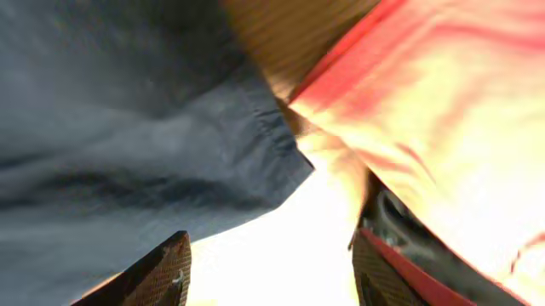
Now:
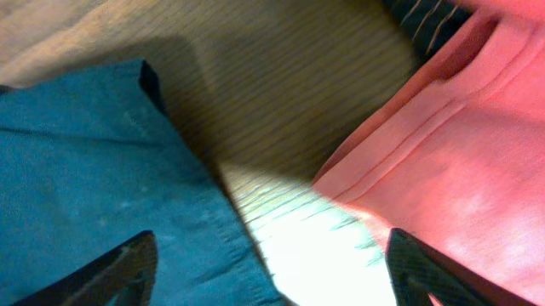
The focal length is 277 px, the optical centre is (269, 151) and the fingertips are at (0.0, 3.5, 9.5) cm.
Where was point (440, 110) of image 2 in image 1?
[406, 32]
